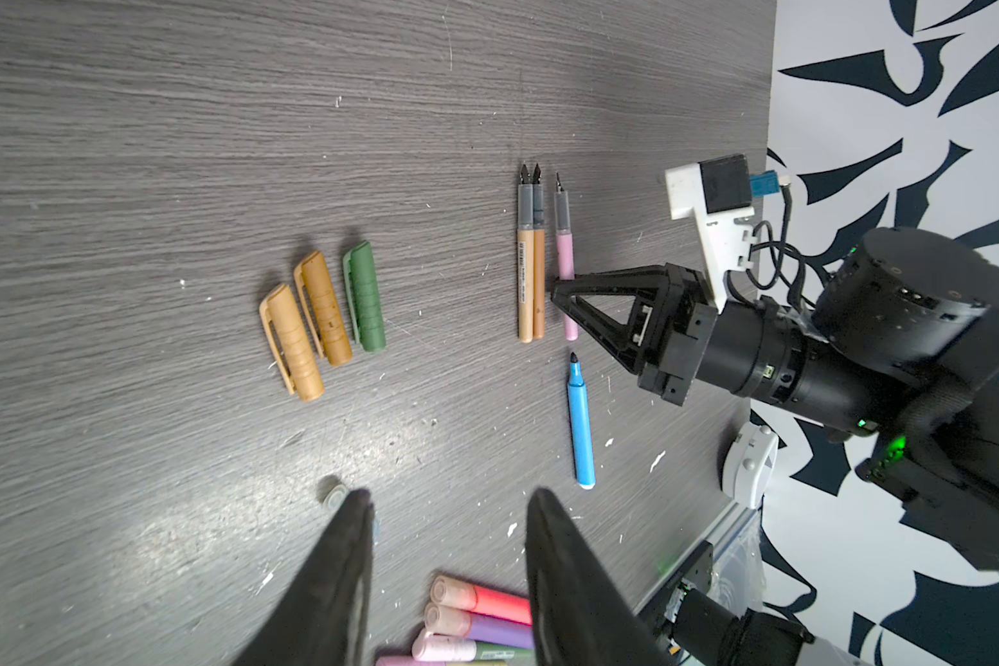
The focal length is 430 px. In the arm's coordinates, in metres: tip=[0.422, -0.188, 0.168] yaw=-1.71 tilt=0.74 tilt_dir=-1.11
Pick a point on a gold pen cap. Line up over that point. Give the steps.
Gold pen cap: at (279, 311)
Going straight down, the gripper lands at: (258, 361)
Gap right in the image ≈ 0.008 m
Gap up in the image ≈ 0.024 m
Image right, in the arm's axes = (cos(yaw), sin(yaw)) = (cos(-1.71), sin(-1.71)) = (-0.139, -0.990)
Image up, in the arm's axes = (-sin(yaw), cos(yaw)) = (0.990, -0.139)
Move = gap right × image right + gap up × image up = 0.008 × (-0.139, -0.990) + 0.024 × (0.990, -0.139) = (0.023, -0.011) m
Goal = tip + move = (0.422, -0.188) + (0.023, -0.011) = (0.445, -0.199) m
Length of the move = √(0.023² + (-0.011)²) = 0.025 m
Lined up before the move (within 0.02 m)? 0.025 ≥ 0.02, so no
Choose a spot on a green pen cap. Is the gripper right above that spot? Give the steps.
Green pen cap: at (356, 263)
Going straight down, the gripper lands at: (258, 361)
Gap right in the image ≈ 0.048 m
Gap up in the image ≈ 0.044 m
Image right, in the arm's axes = (cos(yaw), sin(yaw)) = (cos(-1.71), sin(-1.71)) = (-0.139, -0.990)
Image up, in the arm's axes = (-sin(yaw), cos(yaw)) = (0.990, -0.139)
Move = gap right × image right + gap up × image up = 0.048 × (-0.139, -0.990) + 0.044 × (0.990, -0.139) = (0.037, -0.054) m
Goal = tip + move = (0.422, -0.188) + (0.037, -0.054) = (0.459, -0.242) m
Length of the move = √(0.037² + (-0.054)²) = 0.065 m
Lined up (within 0.02 m)? 0.065 ≥ 0.02, so no
